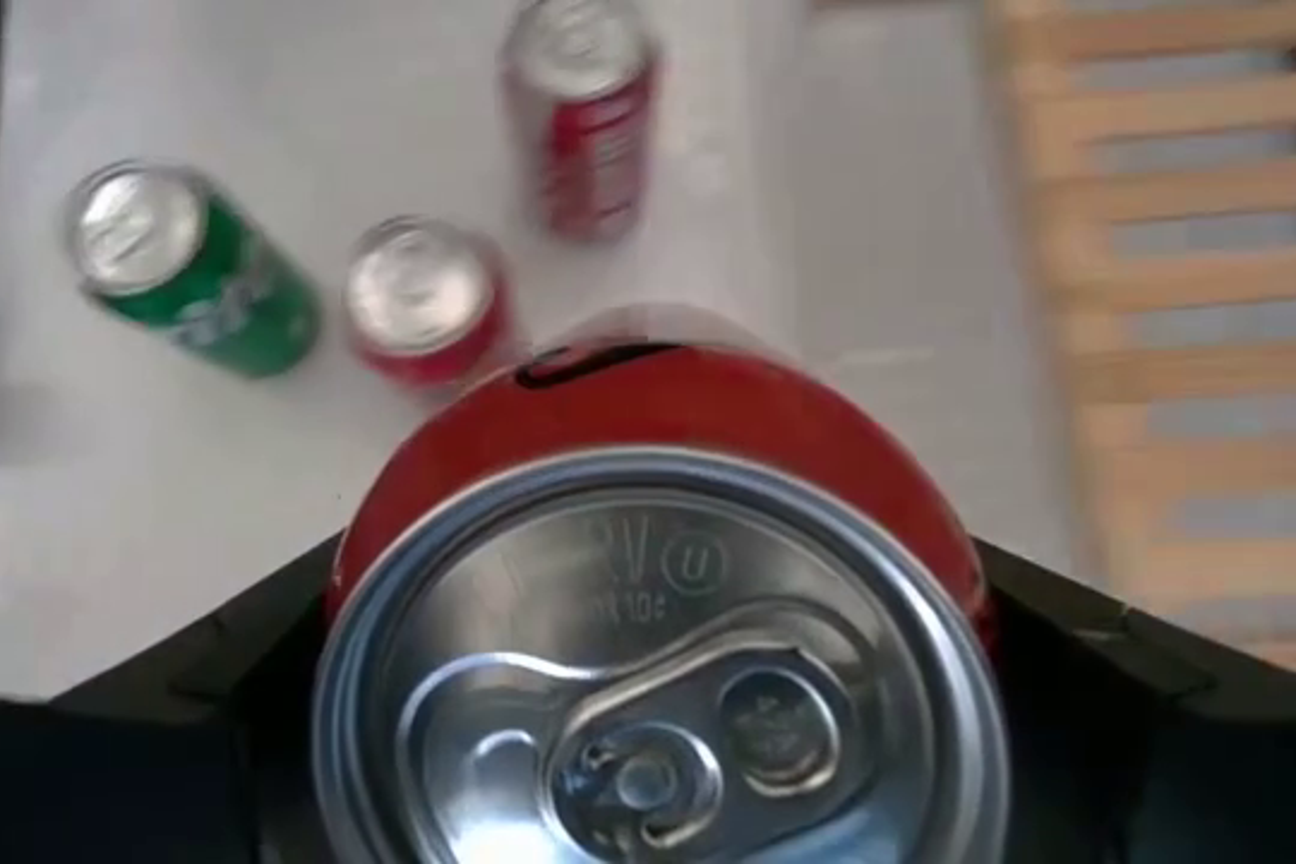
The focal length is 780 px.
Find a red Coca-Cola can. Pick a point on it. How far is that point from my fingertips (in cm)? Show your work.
Where the fingertips would meet: pixel (640, 561), depth ≈ 10.9 cm
Red Coca-Cola can: pixel (423, 296), depth ≈ 27.7 cm
Ahead = object depth - fingertip depth = 27.7 - 10.9 = 16.8 cm
Right of the fingertips ≈ -6.1 cm
Down from the fingertips ≈ -6.6 cm
Distance = √(ahead² + right² + down²) = √(16.8² + (-6.1)² + (-6.6)²) = 19.1 cm
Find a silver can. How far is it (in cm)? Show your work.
Location: (654, 673)
Edge pixels: (325, 655), (982, 655)
Size in the image = 982 - 325 = 657 px
Real size ≈ 5.6 cm
Distance = focal length · real size / size in the image = 780 · 5.6 / 657 = 6.6 cm
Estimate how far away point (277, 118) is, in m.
0.435
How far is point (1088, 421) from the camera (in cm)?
21.8
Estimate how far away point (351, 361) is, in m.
0.404
